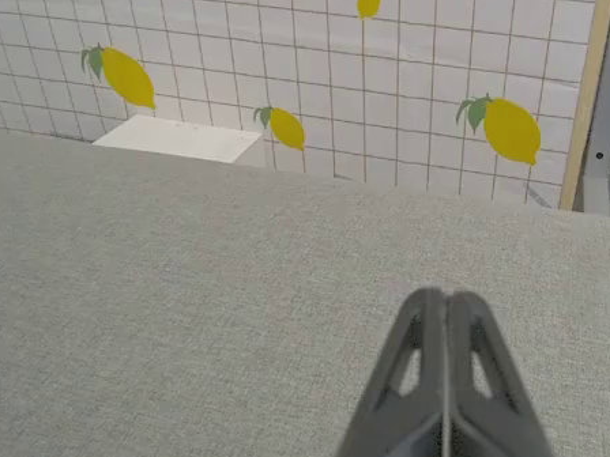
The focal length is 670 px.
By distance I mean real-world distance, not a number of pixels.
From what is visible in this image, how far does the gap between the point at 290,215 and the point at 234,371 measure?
12.6 cm

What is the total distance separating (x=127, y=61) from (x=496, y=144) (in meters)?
0.51

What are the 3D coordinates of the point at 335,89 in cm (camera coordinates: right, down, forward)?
(4.1, -17.5, 86.0)

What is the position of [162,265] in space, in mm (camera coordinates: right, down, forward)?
(-69, 19, 350)

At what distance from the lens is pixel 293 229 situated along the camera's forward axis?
37.9 cm

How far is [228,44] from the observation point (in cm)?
88.9

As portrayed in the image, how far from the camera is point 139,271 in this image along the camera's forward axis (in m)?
0.35

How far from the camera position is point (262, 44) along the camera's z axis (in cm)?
87.0

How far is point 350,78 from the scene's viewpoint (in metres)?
0.84

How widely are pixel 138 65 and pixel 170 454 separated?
78.6cm

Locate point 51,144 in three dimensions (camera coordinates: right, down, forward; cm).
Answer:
(-16.4, -5.5, 47.8)

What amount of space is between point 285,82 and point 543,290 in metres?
0.62

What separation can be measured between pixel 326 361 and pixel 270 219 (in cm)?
12.0

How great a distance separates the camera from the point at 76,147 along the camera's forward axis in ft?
1.55

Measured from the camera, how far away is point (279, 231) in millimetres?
376

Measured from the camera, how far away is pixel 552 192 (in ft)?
2.64

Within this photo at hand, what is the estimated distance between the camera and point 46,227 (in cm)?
38.5
